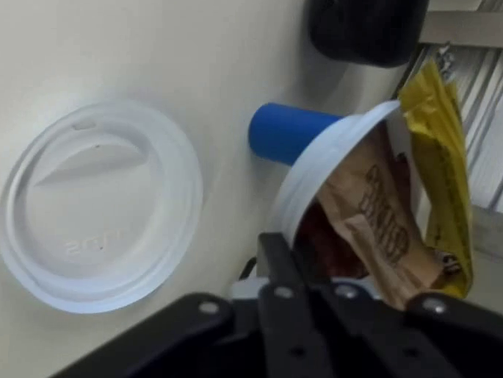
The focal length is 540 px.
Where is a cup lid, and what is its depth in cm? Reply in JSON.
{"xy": [102, 192], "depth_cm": 24.0}
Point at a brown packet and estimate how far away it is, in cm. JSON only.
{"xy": [370, 215], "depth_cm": 16.9}
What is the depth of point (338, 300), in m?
0.125
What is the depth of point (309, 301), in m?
0.130
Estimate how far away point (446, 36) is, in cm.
32.1
